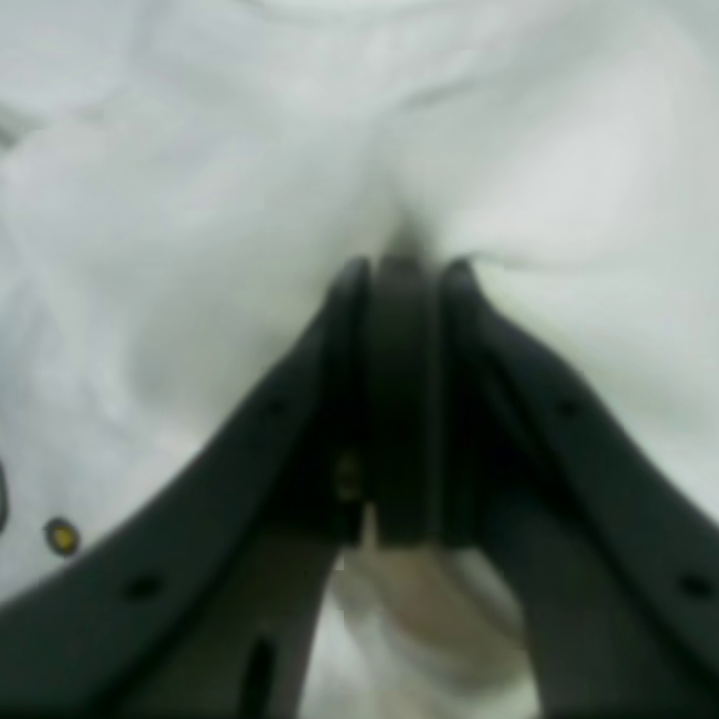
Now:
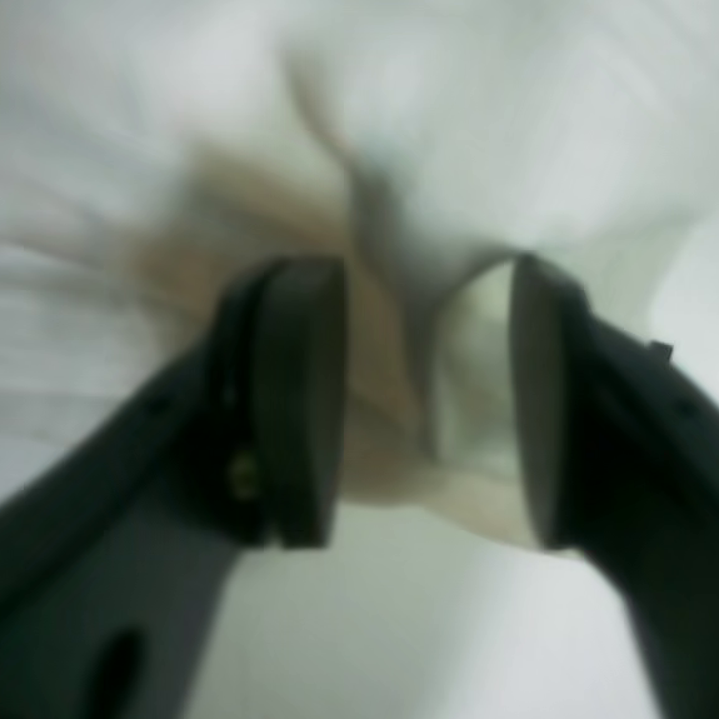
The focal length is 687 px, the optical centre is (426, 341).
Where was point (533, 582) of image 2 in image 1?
out of view
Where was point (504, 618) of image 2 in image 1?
out of view
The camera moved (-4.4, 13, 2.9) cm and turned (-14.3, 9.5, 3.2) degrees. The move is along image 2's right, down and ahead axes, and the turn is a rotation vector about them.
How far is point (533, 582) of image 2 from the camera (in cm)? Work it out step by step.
Same point in image 1: out of view, so can't triangulate
Depth by eye ≈ 19.6 cm
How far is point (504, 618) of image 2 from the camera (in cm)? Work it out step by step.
Same point in image 1: out of view, so can't triangulate
Depth by eye ≈ 19.8 cm
